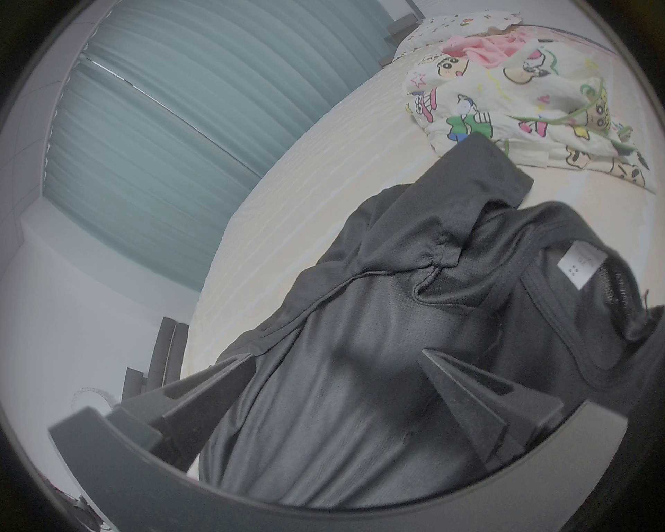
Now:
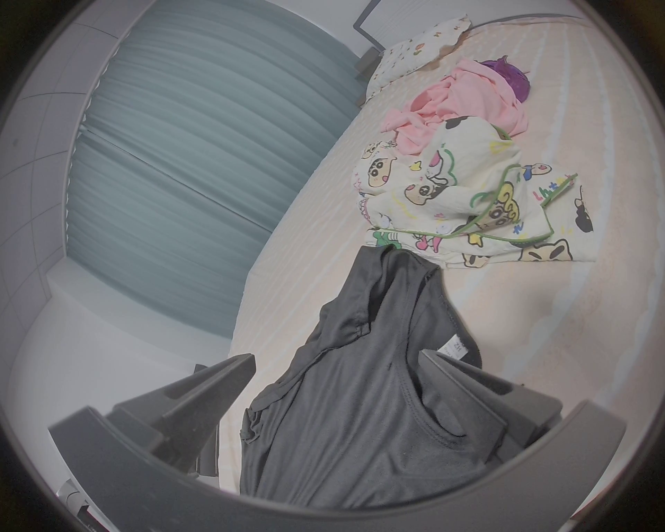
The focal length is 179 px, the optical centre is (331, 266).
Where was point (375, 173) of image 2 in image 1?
[448, 66]
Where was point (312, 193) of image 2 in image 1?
[322, 130]
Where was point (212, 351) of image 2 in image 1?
[180, 303]
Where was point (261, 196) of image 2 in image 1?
[258, 137]
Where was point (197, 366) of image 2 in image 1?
[165, 319]
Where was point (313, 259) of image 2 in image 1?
[327, 178]
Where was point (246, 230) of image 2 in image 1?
[235, 173]
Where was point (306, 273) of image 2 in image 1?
[314, 193]
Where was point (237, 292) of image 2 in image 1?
[215, 242]
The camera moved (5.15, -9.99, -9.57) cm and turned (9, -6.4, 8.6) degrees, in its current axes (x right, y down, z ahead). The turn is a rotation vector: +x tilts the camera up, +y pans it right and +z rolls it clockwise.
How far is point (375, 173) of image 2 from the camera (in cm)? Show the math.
In image 1: (448, 66)
Lens distortion: too large to triangulate
Estimated depth ≈ 22.8 cm
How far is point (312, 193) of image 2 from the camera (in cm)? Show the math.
In image 1: (322, 130)
Lens distortion: too large to triangulate
Estimated depth ≈ 80.4 cm
